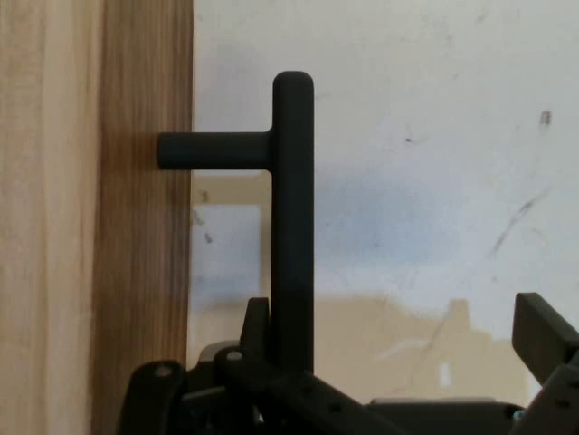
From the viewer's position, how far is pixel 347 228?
0.257 m

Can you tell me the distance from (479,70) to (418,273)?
0.100 m

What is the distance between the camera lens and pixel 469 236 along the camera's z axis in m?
0.252

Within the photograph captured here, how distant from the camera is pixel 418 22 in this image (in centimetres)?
26.5

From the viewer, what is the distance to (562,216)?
0.819ft

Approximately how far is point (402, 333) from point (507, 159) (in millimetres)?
94

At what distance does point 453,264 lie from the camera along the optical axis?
9.88 inches

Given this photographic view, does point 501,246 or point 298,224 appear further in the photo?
point 501,246

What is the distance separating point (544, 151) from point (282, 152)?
0.145 metres

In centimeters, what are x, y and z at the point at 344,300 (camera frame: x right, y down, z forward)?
(2.5, 3.9, 25.3)

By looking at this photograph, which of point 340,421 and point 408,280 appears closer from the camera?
point 340,421

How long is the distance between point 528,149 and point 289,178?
0.141 metres

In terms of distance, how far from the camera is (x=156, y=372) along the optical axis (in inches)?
4.65

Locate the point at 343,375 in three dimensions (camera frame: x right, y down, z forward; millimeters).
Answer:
(24, 72, 249)

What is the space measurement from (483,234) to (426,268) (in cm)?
3.0

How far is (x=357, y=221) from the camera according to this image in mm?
257

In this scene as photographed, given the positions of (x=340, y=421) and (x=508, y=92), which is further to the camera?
(x=508, y=92)

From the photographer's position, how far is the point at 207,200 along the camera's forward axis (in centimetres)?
26.3

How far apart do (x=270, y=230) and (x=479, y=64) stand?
12.6 centimetres

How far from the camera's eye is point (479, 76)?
10.23 inches

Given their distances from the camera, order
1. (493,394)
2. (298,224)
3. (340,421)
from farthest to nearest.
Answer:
(493,394)
(298,224)
(340,421)

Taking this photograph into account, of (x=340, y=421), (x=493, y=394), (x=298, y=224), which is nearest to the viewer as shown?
(x=340, y=421)

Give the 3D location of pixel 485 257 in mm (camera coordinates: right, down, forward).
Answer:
(89, 19, 250)
